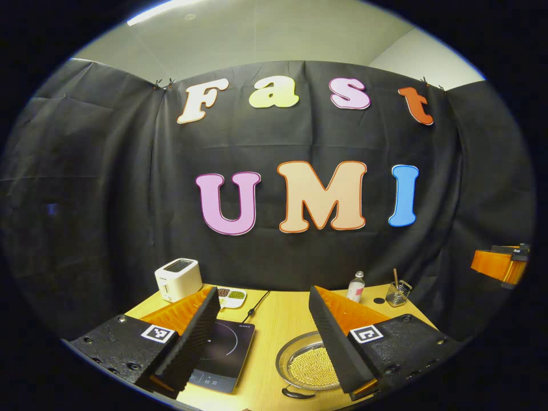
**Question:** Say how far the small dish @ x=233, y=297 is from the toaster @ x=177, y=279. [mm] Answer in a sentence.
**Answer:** Measured in 3D, the distance from the small dish @ x=233, y=297 to the toaster @ x=177, y=279 is 250 mm.

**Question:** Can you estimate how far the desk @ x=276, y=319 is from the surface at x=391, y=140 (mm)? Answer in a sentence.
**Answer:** The distance separating the surface at x=391, y=140 and the desk @ x=276, y=319 is roughly 919 mm.

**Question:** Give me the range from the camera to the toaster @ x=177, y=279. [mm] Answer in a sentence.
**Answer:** The z-distance from the camera to the toaster @ x=177, y=279 is 583 mm.

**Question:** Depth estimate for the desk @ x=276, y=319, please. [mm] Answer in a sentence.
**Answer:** The camera sees the desk @ x=276, y=319 at a depth of 537 mm.

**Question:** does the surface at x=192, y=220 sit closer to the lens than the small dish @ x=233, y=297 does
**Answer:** No

